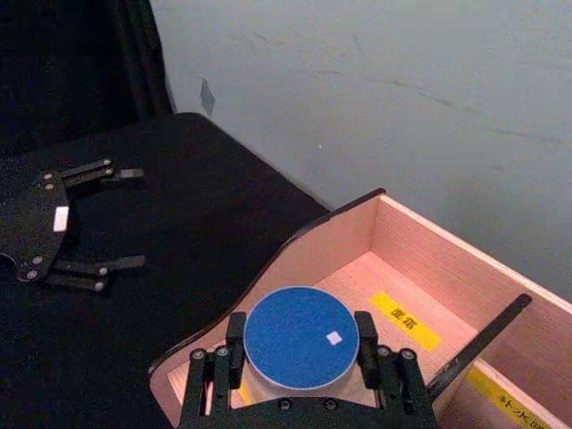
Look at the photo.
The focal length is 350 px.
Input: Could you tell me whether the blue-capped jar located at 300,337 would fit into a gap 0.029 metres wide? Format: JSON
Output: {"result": false}
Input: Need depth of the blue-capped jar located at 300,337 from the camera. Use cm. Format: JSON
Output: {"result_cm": 14.1}
